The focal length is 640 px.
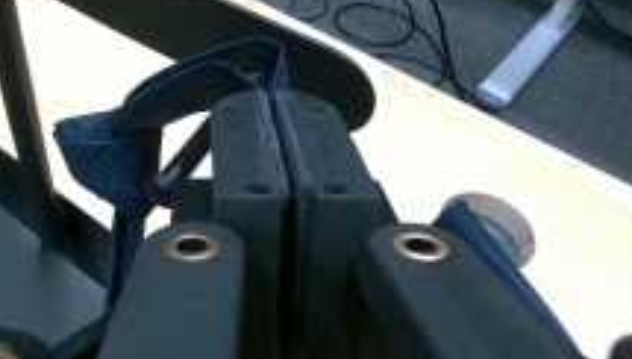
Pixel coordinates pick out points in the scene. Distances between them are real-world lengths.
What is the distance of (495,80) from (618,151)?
27.6 cm

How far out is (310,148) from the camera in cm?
8.8

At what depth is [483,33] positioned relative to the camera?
157.2cm

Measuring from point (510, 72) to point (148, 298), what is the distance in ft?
4.834

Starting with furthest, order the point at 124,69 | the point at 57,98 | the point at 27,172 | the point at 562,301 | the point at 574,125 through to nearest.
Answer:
the point at 574,125, the point at 124,69, the point at 57,98, the point at 562,301, the point at 27,172

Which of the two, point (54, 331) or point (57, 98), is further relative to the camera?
point (57, 98)

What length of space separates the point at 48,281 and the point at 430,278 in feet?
0.847

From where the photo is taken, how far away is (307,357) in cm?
8.5

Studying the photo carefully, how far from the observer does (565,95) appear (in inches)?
58.44

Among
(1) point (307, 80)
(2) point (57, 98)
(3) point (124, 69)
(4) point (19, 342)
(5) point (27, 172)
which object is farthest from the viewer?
(3) point (124, 69)

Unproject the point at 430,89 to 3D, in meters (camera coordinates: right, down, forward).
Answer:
(0.071, -0.058, 0.422)

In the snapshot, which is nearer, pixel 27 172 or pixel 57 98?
pixel 27 172

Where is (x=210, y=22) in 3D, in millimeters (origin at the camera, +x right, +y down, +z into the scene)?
(-22, -33, 130)

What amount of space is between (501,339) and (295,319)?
3.0 centimetres

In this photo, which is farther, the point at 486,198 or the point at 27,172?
the point at 486,198

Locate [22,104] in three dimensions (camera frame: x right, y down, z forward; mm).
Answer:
(-106, -27, 217)

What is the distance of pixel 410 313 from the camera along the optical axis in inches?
2.53

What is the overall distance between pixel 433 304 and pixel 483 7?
168.7cm

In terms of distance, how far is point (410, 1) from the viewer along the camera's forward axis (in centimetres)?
161.6

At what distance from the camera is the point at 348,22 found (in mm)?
1528

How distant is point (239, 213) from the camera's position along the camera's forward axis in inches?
3.08

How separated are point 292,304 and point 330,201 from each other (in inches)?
0.62

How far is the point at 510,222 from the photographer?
14.38 inches
